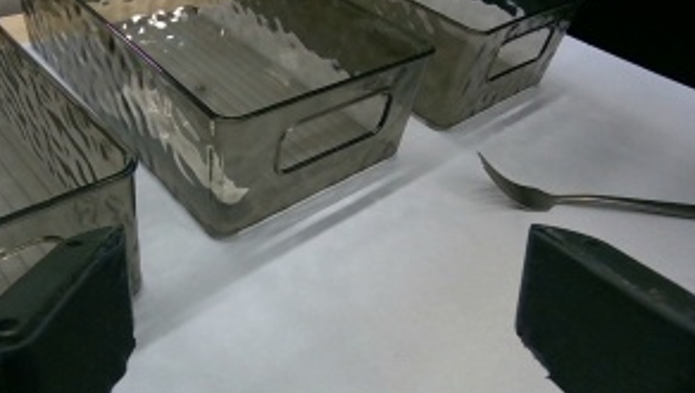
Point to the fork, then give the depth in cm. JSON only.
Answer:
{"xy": [603, 203], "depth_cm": 35.8}

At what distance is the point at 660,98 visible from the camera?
1.654 ft

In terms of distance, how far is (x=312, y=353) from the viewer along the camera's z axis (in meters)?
0.23

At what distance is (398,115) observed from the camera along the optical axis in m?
0.32

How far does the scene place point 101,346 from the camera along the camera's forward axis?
7.7cm

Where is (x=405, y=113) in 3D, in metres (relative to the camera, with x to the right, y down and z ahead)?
(0.035, -0.051, 0.328)

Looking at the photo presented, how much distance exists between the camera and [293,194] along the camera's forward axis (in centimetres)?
29.0

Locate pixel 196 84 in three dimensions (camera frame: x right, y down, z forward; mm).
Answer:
(-112, -82, 373)

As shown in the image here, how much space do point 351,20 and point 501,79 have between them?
0.13 m

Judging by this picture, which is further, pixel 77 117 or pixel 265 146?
pixel 265 146

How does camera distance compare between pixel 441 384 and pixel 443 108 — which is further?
pixel 443 108

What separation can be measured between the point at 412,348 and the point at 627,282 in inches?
6.92

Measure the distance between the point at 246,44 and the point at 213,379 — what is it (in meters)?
0.30

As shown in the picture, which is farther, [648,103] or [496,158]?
[648,103]

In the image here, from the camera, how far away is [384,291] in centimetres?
26.5

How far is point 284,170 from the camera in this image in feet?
0.88

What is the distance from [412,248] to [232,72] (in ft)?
0.67

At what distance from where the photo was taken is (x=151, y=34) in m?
0.42
